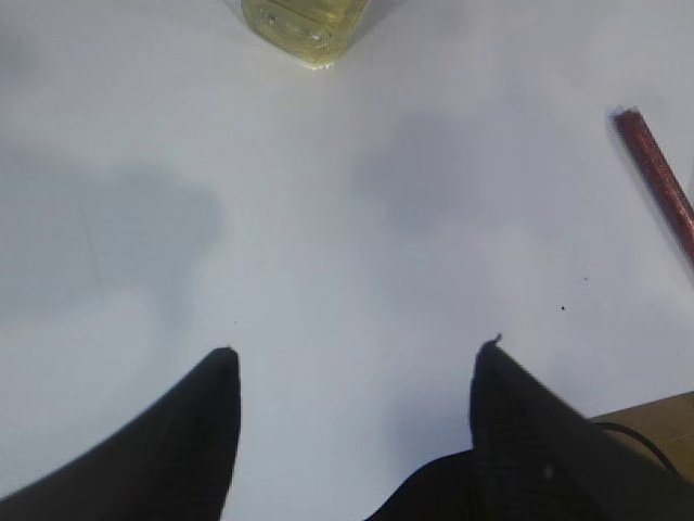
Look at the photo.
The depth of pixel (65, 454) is 26 cm.
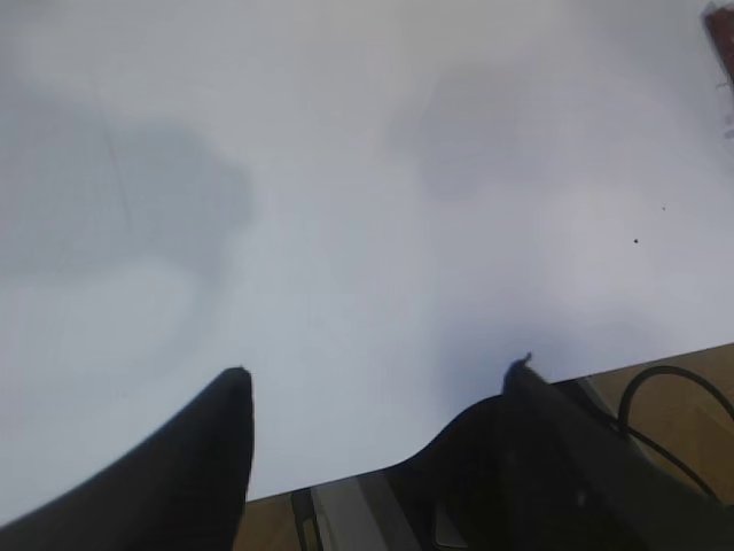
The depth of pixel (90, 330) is 27 cm.
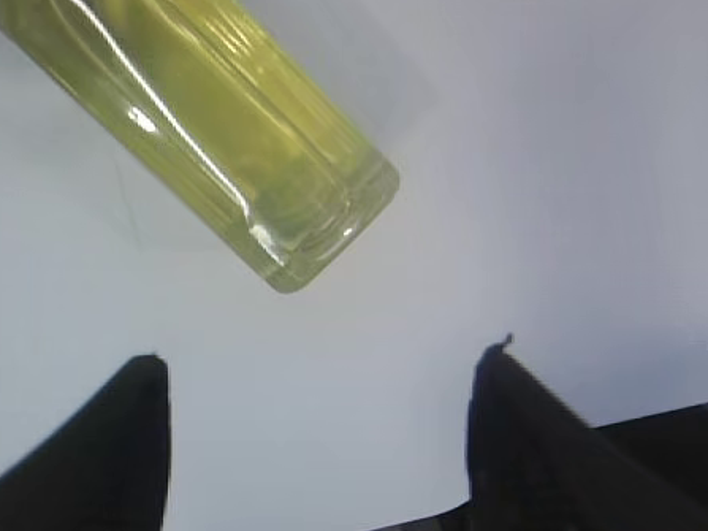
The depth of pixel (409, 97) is 31 cm.
